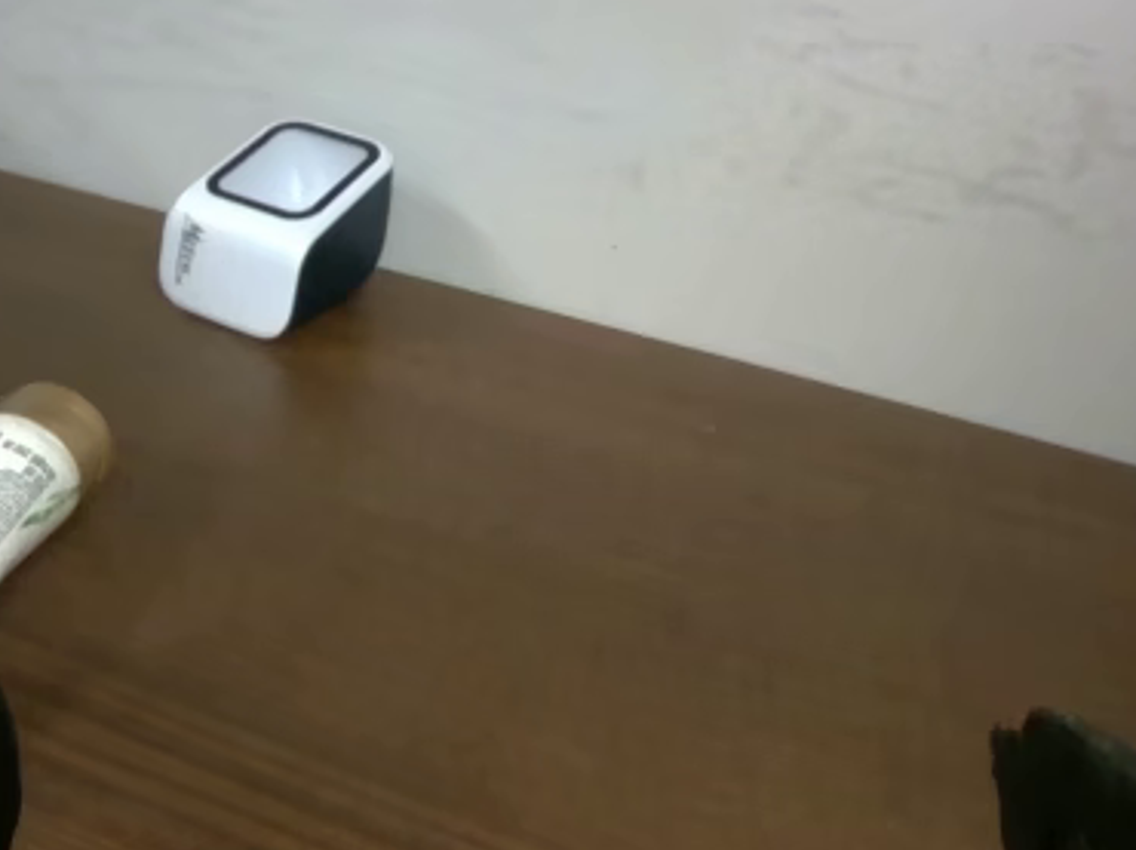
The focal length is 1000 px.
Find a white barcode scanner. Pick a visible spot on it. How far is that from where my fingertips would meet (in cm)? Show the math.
Where the fingertips would meet: at (483, 761), depth ≈ 9.5 cm
White barcode scanner: at (271, 243), depth ≈ 52.6 cm
Forward = object depth - fingertip depth = 52.6 - 9.5 = 43.1 cm
Right of the fingertips ≈ -11.2 cm
Down from the fingertips ≈ -11.5 cm
Total distance = √(forward² + right² + down²) = √(43.1² + (-11.2)² + (-11.5)²) = 46.0 cm
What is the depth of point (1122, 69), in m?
0.507
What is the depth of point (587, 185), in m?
0.611
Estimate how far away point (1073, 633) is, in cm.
43.2
